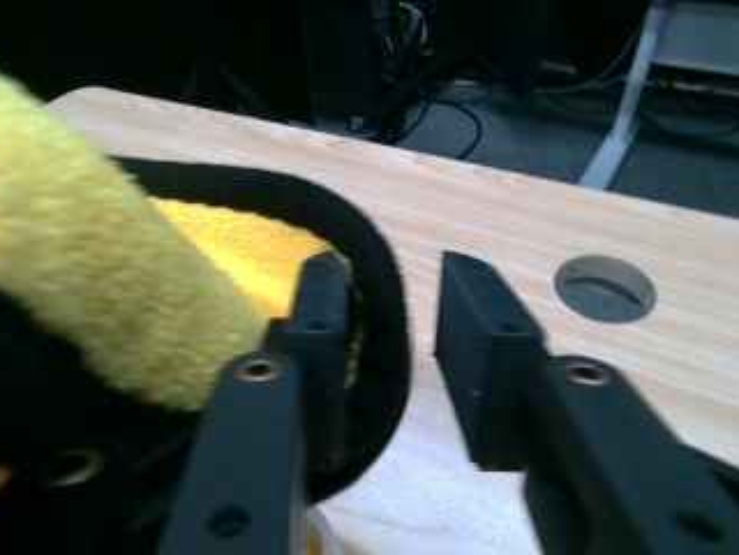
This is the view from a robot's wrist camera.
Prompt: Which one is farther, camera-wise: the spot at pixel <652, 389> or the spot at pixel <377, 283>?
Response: the spot at pixel <652, 389>

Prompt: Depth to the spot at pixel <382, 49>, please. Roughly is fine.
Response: 1.5 m

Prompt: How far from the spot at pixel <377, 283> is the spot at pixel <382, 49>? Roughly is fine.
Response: 1.6 m

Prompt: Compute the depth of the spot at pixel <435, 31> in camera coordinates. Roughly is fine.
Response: 1.7 m

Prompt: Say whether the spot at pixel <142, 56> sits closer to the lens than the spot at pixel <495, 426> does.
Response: no

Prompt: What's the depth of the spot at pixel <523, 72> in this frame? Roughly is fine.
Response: 1.4 m

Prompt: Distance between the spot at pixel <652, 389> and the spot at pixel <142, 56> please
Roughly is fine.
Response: 1.4 m

